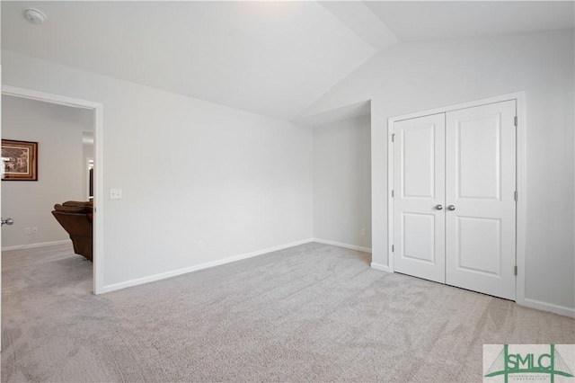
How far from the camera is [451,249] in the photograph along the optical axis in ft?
10.3

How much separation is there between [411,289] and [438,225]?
2.71 feet

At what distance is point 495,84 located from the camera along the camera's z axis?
282 cm

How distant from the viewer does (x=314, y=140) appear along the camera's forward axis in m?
5.62

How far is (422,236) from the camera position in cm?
340

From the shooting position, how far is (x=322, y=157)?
215 inches

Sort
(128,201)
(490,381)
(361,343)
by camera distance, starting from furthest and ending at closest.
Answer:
(128,201)
(361,343)
(490,381)

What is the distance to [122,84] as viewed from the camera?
3172 mm

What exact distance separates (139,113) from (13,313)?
2.32 m

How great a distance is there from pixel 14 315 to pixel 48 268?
1.64 metres

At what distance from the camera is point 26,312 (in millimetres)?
2555

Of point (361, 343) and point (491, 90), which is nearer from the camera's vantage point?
point (361, 343)

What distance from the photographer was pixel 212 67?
3.31 metres

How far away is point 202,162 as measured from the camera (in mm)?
3898

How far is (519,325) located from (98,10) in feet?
14.7

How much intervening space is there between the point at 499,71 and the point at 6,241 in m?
7.72

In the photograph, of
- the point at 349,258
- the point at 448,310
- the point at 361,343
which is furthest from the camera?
the point at 349,258

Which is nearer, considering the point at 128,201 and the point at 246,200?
the point at 128,201

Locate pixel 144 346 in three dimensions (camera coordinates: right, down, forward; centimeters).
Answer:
(-107, 116, 205)

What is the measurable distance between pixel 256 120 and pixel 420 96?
2476 millimetres

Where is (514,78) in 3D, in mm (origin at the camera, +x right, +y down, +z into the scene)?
(2245, -1116, 2713)

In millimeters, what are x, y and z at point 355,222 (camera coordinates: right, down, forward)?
(1223, 559, 4941)

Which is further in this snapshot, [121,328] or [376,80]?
[376,80]
